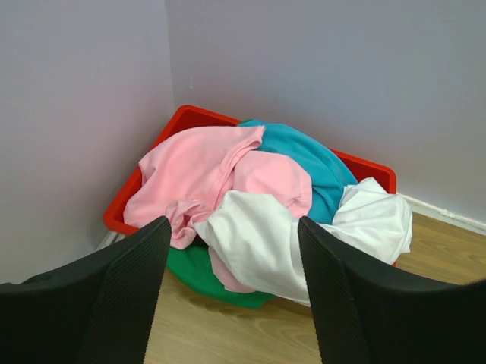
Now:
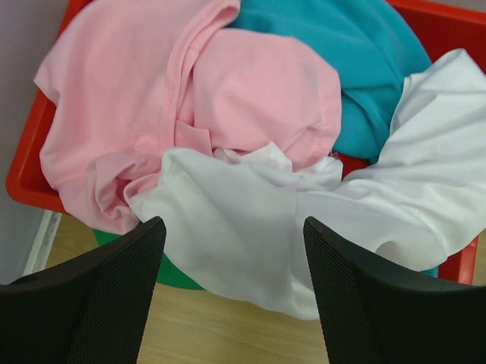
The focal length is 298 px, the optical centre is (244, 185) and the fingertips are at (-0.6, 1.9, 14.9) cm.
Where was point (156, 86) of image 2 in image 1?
[212, 173]
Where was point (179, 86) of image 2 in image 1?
[226, 173]
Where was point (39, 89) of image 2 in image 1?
[138, 168]
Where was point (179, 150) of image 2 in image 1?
[233, 193]
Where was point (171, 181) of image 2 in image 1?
[227, 206]
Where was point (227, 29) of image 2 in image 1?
[254, 151]
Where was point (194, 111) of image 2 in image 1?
[233, 186]
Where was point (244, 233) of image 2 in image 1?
[264, 233]
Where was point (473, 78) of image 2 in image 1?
[377, 188]
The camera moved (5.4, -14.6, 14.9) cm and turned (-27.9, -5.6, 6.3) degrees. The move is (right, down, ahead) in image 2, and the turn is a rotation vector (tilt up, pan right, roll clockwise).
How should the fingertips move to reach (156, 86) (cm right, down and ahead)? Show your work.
Match in image 1: (212, 173)
Lens distortion: small
With the camera's turn undone = (212, 173) rotated by (27.9, 5.6, -6.3) degrees = (229, 15)
Disparity in x = 229 - 156 = 73 px
Pixels from centre = 229 - 244 = -15 px
Depth = (focal length · move right - pixels from centre · move ahead) / disparity = (298 · 5.4 - (-15) · 14.9) / 73 = (1609.2 - (-223.5)) / 73 = 1832.7 / 73 = 25.1 cm
Right of the camera = (x - centre x) · depth / focal length = (156 - 244) · 25.1 / 298 = -7.4 cm
Down from the camera = (y - centre y) · depth / focal length = (86 - 185) · 25.1 / 298 = -8.3 cm
From the fingertips = (right, down, depth) - fingertips = (-7.4, -8.3, 25.1) - (-0.6, 1.9, 14.9) = (-6.8, -10.2, 10.2) cm
If I closed now, would that point be between the fingertips? no
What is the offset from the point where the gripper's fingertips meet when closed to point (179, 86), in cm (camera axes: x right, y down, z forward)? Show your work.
Match in image 1: (226, 173)
Lens distortion: small
With the camera's turn undone = (226, 173) rotated by (27.9, 5.6, -6.3) degrees = (245, 13)
Disparity in y = 13 - 86 = -73 px
Pixels from centre = 13 - 185 = -172 px
Depth = (focal length · move down - pixels from centre · move ahead) / disparity = (298 · (-14.6) - (-172) · 14.9) / (-73) = (-4350.8 - (-2562.8)) / (-73) = -1788 / (-73) = 24.5 cm
Right of the camera = (x - centre x) · depth / focal length = (179 - 244) · 24.5 / 298 = -5.3 cm
Down from the camera = (y - centre y) · depth / focal length = (86 - 185) · 24.5 / 298 = -8.1 cm
From the fingertips = (right, down, depth) - fingertips = (-5.3, -8.1, 24.5) - (-0.6, 1.9, 14.9) = (-4.7, -10.0, 9.6) cm
If I closed now, would that point be between the fingertips? no
